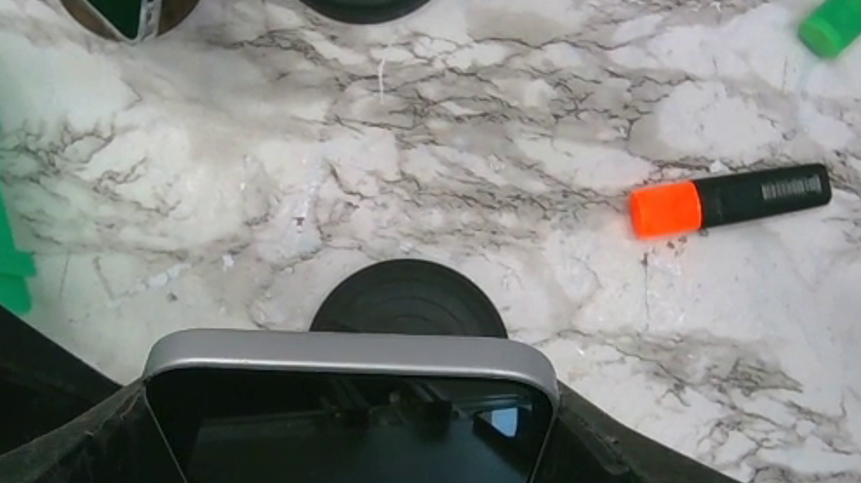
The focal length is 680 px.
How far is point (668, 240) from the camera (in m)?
0.378
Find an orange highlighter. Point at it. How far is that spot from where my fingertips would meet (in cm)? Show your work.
Where the fingertips would meet: at (352, 389), depth ≈ 14.9 cm
Orange highlighter: at (734, 198), depth ≈ 36.0 cm
Forward = object depth - fingertip depth = 36.0 - 14.9 = 21.1 cm
Right of the fingertips ≈ 19.5 cm
Down from the fingertips ≈ -7.4 cm
Straight-line distance = √(forward² + right² + down²) = √(21.1² + 19.5² + (-7.4)²) = 29.7 cm
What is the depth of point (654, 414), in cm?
37.6
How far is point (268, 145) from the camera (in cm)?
38.9
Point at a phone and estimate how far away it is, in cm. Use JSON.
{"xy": [360, 468], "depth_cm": 13.8}
